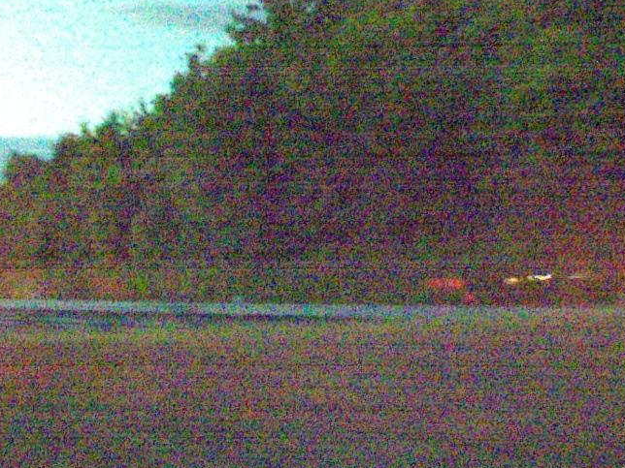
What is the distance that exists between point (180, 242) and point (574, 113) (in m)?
17.6

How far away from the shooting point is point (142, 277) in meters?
41.8

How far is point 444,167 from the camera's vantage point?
3148 centimetres

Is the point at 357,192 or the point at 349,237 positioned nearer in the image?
the point at 357,192

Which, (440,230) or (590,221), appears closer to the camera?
(590,221)

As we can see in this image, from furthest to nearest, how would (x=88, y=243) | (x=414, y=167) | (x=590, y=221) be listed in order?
(x=88, y=243) → (x=414, y=167) → (x=590, y=221)

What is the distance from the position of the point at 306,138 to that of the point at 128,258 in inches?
656

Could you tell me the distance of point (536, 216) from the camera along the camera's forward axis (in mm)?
27882

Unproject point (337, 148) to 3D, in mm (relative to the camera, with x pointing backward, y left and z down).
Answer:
(-33399, -778, -2821)

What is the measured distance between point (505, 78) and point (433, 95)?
10.5 ft

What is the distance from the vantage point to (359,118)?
106ft

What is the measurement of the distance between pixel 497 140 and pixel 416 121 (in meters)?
2.64

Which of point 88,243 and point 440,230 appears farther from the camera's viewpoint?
point 88,243

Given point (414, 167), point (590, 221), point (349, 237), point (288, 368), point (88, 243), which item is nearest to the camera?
point (288, 368)

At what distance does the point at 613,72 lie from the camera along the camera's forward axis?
1128 inches

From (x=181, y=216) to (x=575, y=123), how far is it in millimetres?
18206

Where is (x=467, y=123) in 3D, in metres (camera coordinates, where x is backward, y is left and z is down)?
(-31.43, -4.82, -3.40)

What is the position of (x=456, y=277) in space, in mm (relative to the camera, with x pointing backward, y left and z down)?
(-27246, -3907, 1181)

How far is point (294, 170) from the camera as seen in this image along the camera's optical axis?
104ft

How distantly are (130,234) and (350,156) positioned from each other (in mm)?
15111

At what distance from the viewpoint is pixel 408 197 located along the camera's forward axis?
2980 cm

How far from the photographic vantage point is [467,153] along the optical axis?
3089 centimetres

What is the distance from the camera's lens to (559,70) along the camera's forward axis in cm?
2897
